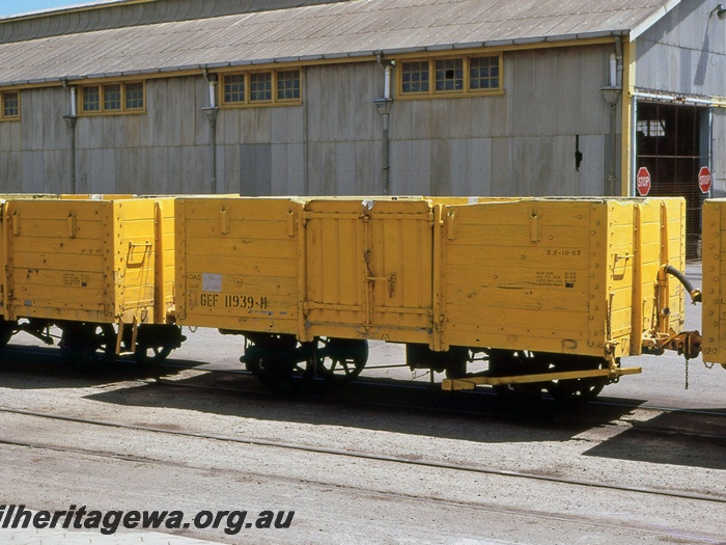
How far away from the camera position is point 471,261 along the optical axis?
12333mm

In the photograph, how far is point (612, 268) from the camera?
38.1 feet

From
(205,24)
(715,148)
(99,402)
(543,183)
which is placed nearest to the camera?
(99,402)

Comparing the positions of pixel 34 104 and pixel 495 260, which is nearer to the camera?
pixel 495 260

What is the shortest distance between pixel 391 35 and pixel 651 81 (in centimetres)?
698

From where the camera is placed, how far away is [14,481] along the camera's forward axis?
9.94 metres

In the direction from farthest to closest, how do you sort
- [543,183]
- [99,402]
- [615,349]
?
[543,183]
[99,402]
[615,349]

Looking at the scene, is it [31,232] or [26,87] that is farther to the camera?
[26,87]

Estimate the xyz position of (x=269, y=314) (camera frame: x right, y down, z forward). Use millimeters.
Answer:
(-1153, 510, 13730)

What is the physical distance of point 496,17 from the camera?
94.7 ft

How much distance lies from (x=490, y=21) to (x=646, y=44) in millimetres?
4021

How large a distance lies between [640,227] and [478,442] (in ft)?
9.64

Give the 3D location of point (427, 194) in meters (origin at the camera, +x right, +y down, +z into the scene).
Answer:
(1.68, -2.02, 29.03)

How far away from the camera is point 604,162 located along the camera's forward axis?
26.3m

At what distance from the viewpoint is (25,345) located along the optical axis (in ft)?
63.3

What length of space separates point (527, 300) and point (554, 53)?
619 inches

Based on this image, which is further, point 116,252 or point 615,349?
point 116,252

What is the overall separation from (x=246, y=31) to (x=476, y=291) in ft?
82.7

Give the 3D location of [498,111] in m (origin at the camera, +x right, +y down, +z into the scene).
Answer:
(3.33, -3.96, 27.51)

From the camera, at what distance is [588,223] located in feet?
37.8

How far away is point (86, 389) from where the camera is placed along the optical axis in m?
15.0

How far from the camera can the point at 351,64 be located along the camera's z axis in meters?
29.6

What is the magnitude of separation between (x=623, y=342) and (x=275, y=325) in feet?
13.9
